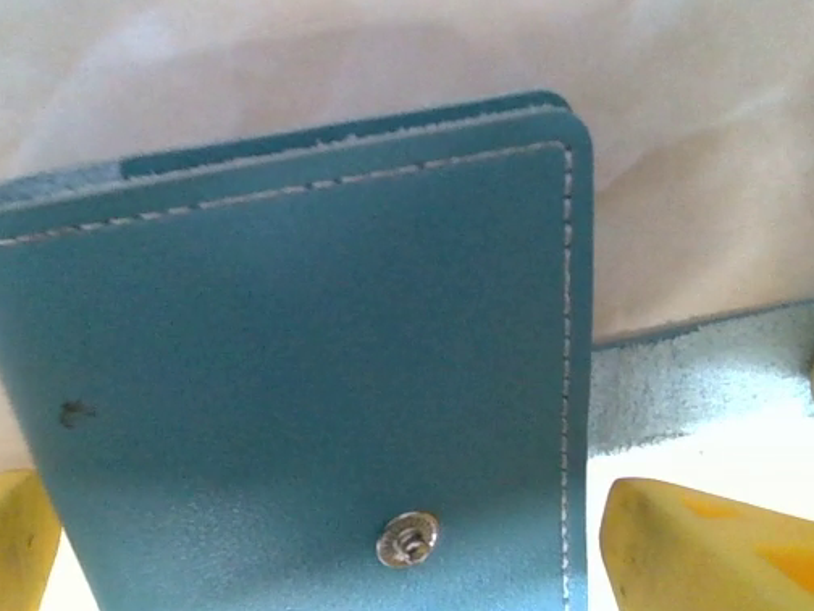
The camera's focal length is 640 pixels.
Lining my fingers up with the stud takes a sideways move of 0.9 cm right.
